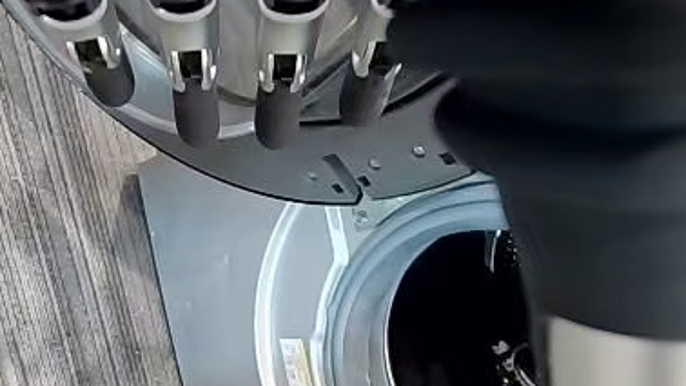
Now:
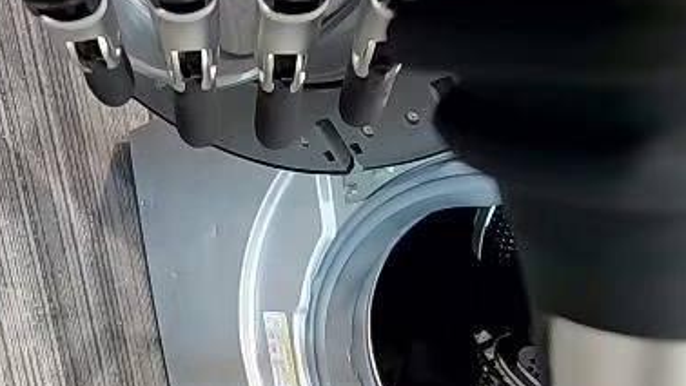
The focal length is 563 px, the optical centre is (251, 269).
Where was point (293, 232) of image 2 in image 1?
[305, 260]
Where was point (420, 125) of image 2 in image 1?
[426, 158]
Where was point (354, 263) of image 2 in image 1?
[368, 288]
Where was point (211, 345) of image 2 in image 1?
[230, 373]
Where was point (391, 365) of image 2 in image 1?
out of view
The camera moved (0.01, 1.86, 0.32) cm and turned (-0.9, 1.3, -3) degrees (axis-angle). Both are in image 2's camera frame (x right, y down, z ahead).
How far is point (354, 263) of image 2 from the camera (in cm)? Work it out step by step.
Match in image 1: (368, 288)
Lens distortion: small
Without the rotation = (368, 288) rotated by (0.9, -1.3, 3) degrees = (354, 285)
Parallax in y = 285 − 263 = 22 px
Pixels from centre = 285 − 269 = 16 px
Depth = (focal length × move down − pixels from centre × move ahead) ÷ parallax = (563 × 1.86 − 16 × 0.32) ÷ 22 = (1047.18 − 5.12) ÷ 22 = 1042.06 ÷ 22 = 47.4 cm
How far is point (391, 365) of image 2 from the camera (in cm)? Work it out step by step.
Match in image 1: out of view, so can't triangulate
Estimated depth ≈ 52.5 cm
